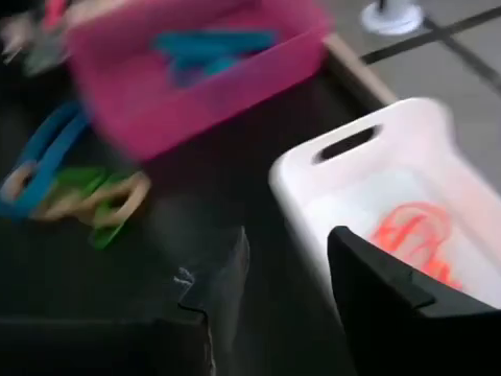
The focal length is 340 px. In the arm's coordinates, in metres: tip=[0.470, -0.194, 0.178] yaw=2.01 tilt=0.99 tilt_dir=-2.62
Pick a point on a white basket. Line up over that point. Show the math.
White basket: pixel (450, 166)
Going straight down, the gripper lands at: (303, 347)
Offset right in the image: about 0.119 m
Offset up in the image: about 0.112 m
Image right, in the arm's axes = (cos(yaw), sin(yaw)) = (cos(2.01), sin(2.01)) = (-0.425, 0.905)
Image up, in the arm's axes = (-sin(yaw), cos(yaw)) = (-0.905, -0.425)
Move = offset right * image right + offset up * image up = 0.119 * (-0.425, 0.905) + 0.112 * (-0.905, -0.425) = (-0.152, 0.060) m
New position = tip + move = (0.470, -0.194) + (-0.152, 0.060) = (0.318, -0.134) m
Distance to move = sqrt((-0.152)^2 + 0.060^2) = 0.163 m
Lined up before moving (within 0.02 m)? 0.163 >= 0.02, so no
